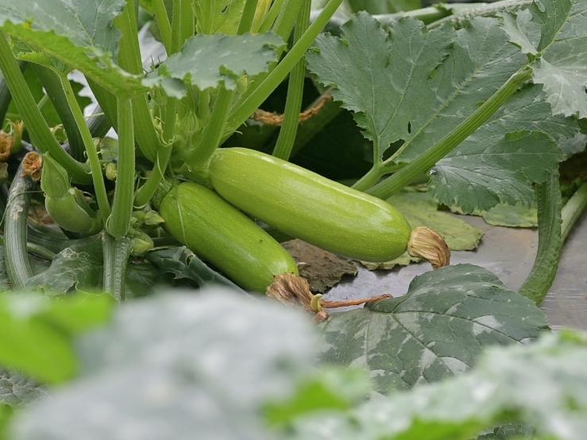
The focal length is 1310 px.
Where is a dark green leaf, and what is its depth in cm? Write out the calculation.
Location: (432, 327)
Edge pixels: (324, 355), (533, 302)
Span in pixels = √((533 − 324)² + (355 − 302)²) = 216 px
True span ≈ 17.7 cm
Depth = focal length × true span / span in pixels = 1310 × 17.7 / 216 = 107.3 cm
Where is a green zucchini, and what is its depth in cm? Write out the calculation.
Location: (310, 205)
Edge pixels: (210, 164), (406, 245)
Span in pixels = √((406 − 210)² + (245 − 164)²) = 212 px
True span ≈ 19.3 cm
Depth = focal length × true span / span in pixels = 1310 × 19.3 / 212 = 119.3 cm
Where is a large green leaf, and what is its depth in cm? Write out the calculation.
Location: (440, 100)
Edge pixels: (322, 36), (550, 168)
Span in pixels = √((550 − 322)² + (168 − 36)²) = 263 px
True span ≈ 24.6 cm
Depth = focal length × true span / span in pixels = 1310 × 24.6 / 263 = 122.5 cm
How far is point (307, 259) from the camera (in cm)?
133.9
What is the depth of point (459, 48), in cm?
122.7
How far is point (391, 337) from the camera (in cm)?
108.7
